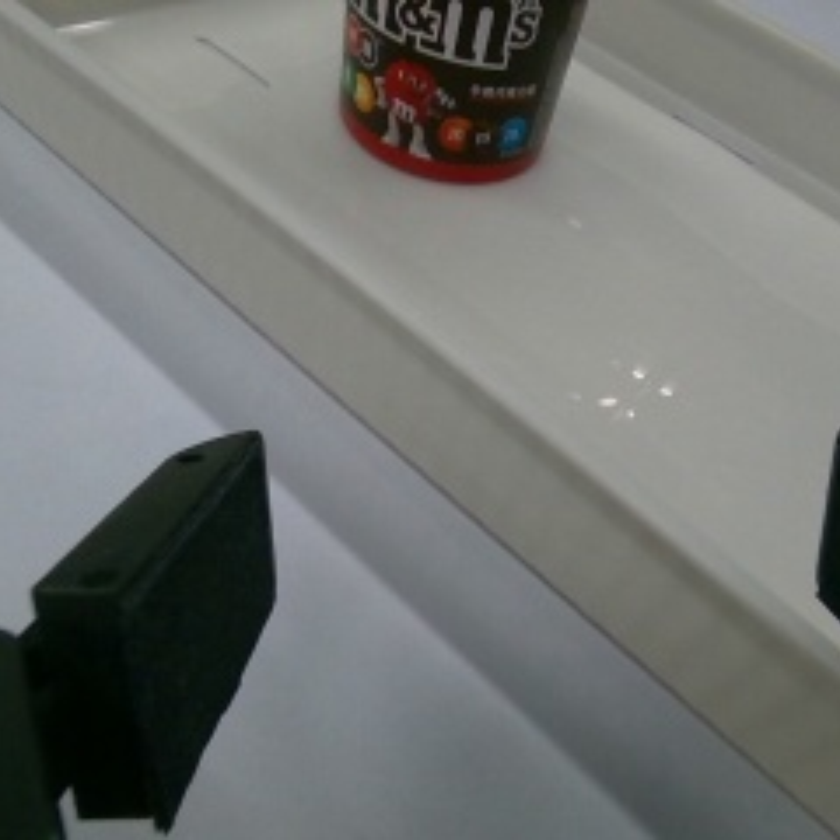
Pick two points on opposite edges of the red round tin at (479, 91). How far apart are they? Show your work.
Physical size ≈ 6.0 cm
Edges: (344, 91), (558, 91)
Size in pixels = 558 - 344 = 214 px
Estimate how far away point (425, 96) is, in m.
0.20
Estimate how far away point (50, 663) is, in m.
0.06
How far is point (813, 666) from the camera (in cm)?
11.3
